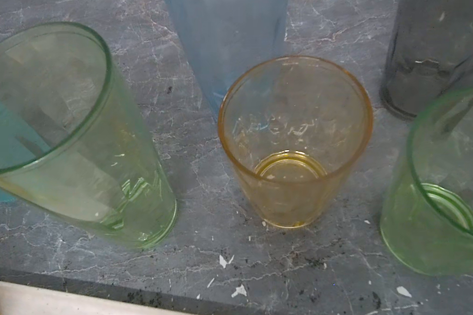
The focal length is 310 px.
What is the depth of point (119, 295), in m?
0.240
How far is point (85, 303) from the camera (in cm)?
23.4
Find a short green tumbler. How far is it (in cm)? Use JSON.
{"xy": [87, 149], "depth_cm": 13.4}
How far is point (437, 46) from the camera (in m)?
0.195
